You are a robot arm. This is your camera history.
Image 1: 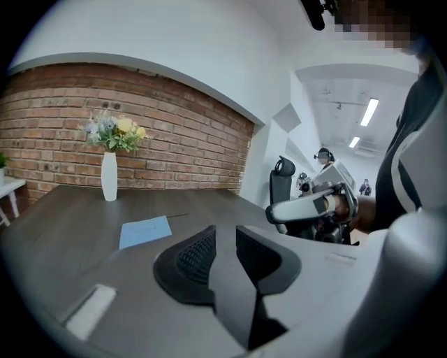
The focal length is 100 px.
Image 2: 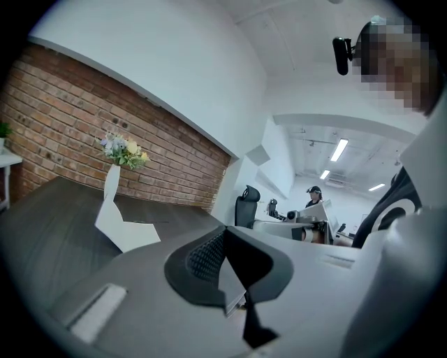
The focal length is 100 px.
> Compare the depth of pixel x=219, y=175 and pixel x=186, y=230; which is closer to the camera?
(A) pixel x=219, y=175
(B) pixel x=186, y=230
B
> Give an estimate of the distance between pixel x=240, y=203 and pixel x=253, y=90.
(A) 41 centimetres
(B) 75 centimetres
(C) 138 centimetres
C
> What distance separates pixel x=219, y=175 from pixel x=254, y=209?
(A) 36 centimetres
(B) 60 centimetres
B
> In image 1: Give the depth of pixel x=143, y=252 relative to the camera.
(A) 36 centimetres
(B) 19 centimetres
B
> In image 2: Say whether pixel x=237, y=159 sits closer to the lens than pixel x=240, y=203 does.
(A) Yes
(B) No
B
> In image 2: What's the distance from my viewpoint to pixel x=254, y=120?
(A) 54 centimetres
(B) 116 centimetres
B
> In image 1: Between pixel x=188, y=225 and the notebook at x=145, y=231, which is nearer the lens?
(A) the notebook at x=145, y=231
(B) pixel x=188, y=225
A
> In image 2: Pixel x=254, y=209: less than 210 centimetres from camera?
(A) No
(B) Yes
B
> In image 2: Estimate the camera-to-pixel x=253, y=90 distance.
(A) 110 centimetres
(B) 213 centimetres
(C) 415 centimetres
A
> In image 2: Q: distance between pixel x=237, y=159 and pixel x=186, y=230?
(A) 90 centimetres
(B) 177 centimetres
A
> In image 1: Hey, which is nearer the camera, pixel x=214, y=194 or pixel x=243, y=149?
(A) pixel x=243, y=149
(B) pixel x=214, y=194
B
